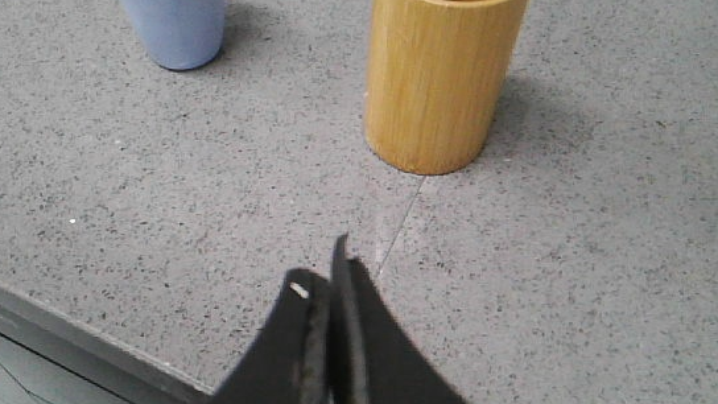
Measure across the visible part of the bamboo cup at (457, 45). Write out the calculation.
True size ≈ 7.3 cm
Opposite edges: (371, 41), (511, 49)
Apparent size = √((511 - 371)² + (49 - 41)²) = 140 px
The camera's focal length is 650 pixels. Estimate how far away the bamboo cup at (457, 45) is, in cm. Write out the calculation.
Depth = focal length · true size / apparent size = 650 · 7.3 / 140 = 33.9 cm
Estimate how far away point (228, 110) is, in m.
0.45
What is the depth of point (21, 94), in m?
0.46
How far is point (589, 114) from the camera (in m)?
0.44
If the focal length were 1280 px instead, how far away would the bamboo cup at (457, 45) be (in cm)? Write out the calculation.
Depth = focal length · true size / apparent size = 1280 · 7.3 / 140 = 66.7 cm
